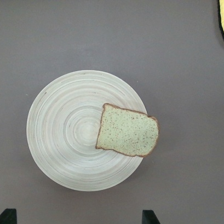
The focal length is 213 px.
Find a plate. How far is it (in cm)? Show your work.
Location: (65, 132)
Opposite edges: (80, 190), (90, 70)
Size in pixels = sqrt((90 - 80)^2 + (190 - 70)^2) = 120 px
Physical size ≈ 30.5 cm
Depth = focal length * physical size / size in pixels = 213 * 30.5 / 120 = 54.1 cm
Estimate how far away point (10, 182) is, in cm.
57.3
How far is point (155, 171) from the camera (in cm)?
57.3
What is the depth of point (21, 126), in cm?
54.9
